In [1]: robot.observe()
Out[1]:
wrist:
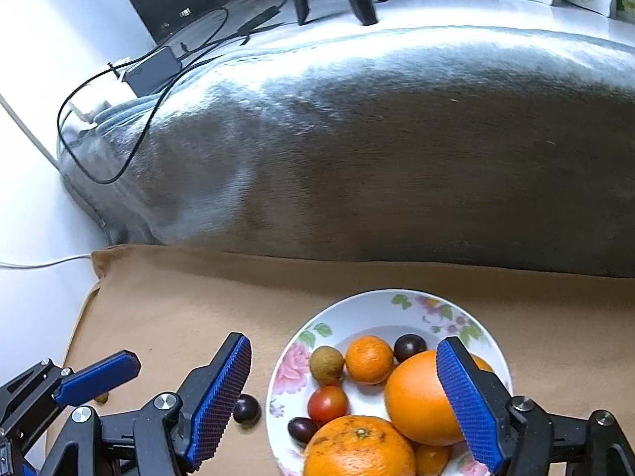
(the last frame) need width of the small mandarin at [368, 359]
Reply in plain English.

Around 1.4 in across.

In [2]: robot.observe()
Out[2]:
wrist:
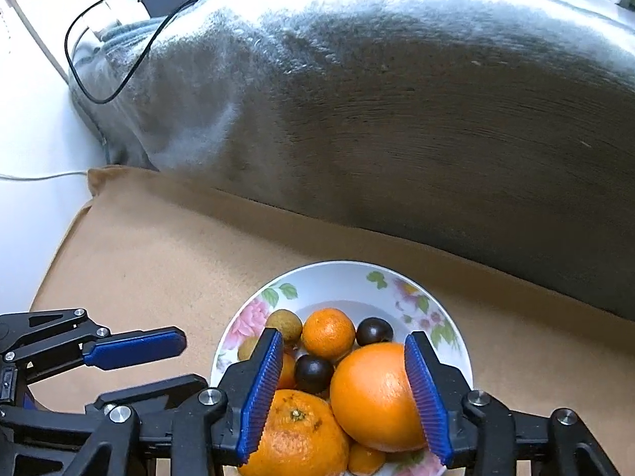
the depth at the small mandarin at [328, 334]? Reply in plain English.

The camera is 7.9 in from the small mandarin at [328, 334].

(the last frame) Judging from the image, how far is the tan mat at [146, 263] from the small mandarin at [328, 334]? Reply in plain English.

Somewhere around 9.8 in.

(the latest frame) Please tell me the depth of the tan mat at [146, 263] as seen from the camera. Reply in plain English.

About 12.2 in from the camera.

